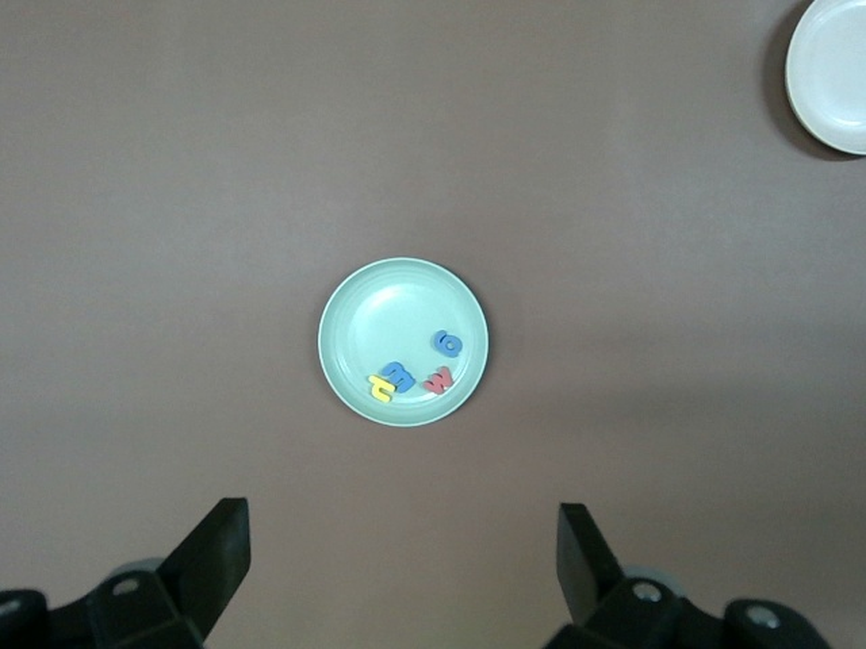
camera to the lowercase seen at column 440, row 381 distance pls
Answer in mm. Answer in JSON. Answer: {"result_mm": 632}
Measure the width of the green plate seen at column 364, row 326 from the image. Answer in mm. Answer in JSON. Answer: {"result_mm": 200}
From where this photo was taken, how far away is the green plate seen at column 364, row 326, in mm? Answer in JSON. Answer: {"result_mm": 634}
